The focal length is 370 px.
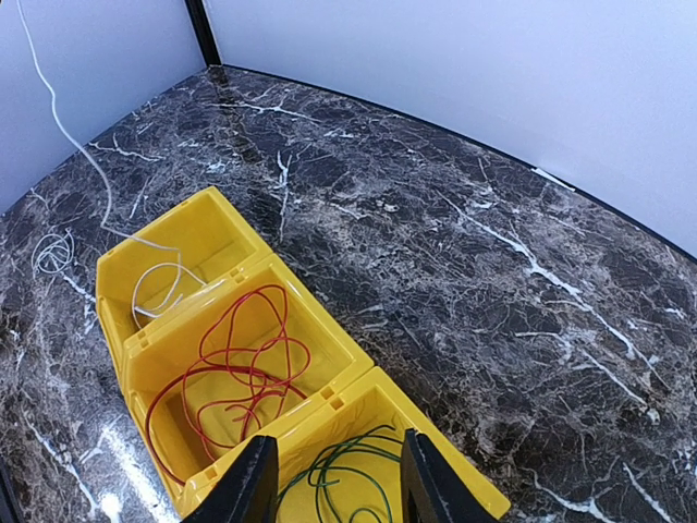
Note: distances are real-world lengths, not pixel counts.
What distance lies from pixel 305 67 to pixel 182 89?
29.5cm

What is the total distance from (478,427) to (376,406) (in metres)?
0.095

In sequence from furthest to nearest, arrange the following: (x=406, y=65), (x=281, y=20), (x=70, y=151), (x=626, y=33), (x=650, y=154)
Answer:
1. (x=70, y=151)
2. (x=281, y=20)
3. (x=406, y=65)
4. (x=650, y=154)
5. (x=626, y=33)

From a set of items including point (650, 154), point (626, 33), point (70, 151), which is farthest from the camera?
point (70, 151)

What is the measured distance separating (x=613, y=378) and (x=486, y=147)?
335mm

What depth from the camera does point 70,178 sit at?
22.70 inches

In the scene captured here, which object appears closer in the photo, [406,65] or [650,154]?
[650,154]

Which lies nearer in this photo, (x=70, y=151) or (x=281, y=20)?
(x=281, y=20)

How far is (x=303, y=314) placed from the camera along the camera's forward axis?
26.6cm

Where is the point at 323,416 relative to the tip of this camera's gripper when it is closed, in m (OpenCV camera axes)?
(-0.009, 0.038, 0.113)

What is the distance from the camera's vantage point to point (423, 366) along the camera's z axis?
0.297m

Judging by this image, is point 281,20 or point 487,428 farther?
point 281,20

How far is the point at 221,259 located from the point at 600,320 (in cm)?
39.1

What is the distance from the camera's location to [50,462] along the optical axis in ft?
0.861

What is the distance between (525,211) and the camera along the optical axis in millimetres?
385

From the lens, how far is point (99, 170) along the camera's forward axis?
1.850ft

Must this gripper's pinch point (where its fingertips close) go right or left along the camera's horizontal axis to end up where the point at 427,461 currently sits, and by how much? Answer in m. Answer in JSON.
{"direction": "right", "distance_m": 0.020}

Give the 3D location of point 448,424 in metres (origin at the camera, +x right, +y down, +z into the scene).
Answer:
(0.085, 0.126, 0.265)

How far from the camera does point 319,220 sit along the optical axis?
0.412 m

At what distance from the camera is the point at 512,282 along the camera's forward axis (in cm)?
33.3

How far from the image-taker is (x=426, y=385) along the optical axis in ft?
0.941

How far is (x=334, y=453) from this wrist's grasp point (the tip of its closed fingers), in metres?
0.187

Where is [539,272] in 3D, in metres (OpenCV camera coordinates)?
(0.200, 0.010, 0.335)

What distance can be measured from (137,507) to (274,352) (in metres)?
0.191

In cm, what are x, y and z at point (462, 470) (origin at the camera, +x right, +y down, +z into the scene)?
(6.8, 11.5, 17.7)

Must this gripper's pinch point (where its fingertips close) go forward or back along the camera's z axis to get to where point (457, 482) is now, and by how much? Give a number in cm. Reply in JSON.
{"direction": "back", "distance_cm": 2.6}

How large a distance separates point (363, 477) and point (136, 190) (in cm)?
49.5
